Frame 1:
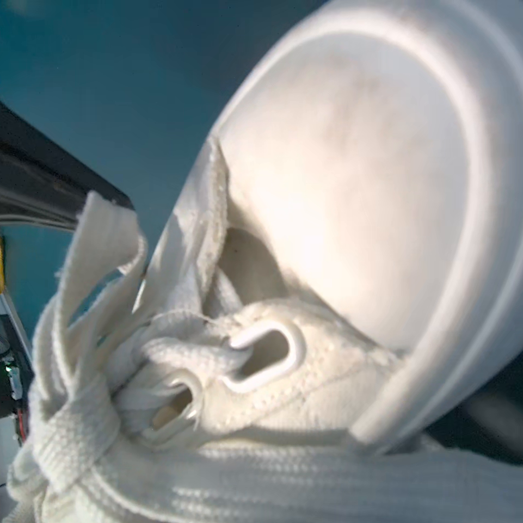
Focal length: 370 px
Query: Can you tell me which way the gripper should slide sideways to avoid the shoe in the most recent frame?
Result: Left.
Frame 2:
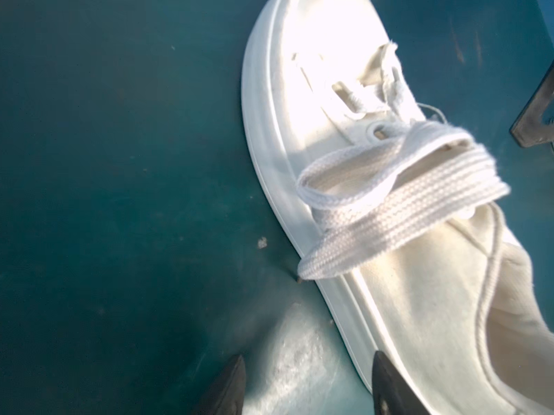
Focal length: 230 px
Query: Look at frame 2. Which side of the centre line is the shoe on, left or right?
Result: Right.
